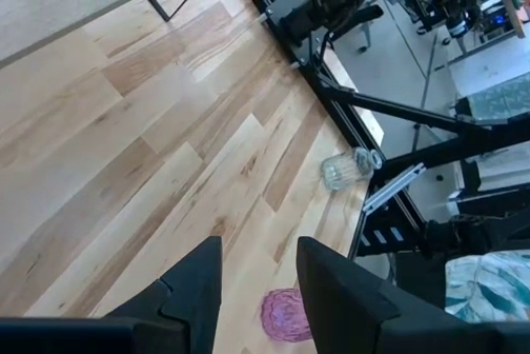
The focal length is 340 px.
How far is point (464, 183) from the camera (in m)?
3.966
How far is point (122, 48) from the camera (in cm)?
41.5
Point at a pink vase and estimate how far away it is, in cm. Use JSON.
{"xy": [286, 314], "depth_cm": 45.4}
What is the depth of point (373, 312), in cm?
6.2
